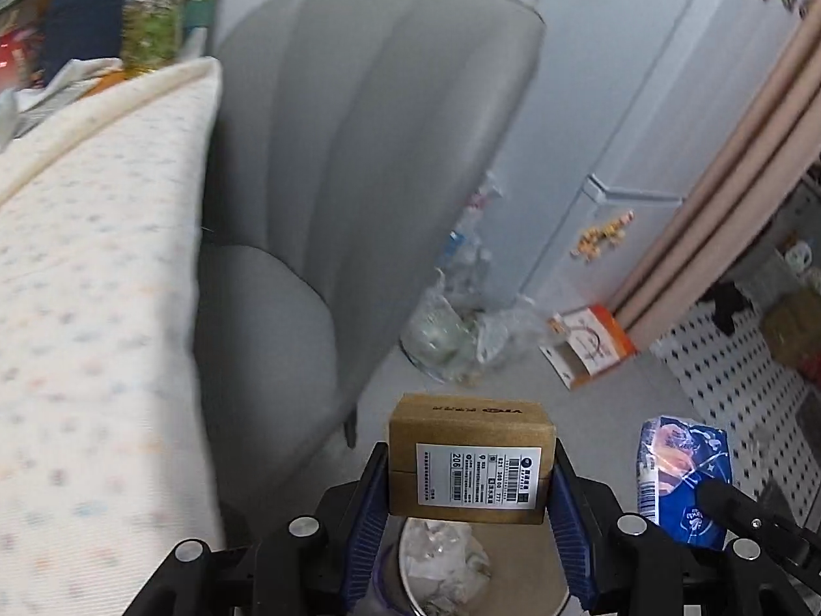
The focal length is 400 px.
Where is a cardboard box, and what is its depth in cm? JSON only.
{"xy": [474, 460], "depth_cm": 10.4}
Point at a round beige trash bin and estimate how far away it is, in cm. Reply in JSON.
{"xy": [525, 598], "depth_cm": 52.4}
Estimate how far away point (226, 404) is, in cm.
42.6
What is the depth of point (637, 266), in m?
1.220
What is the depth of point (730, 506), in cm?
15.2
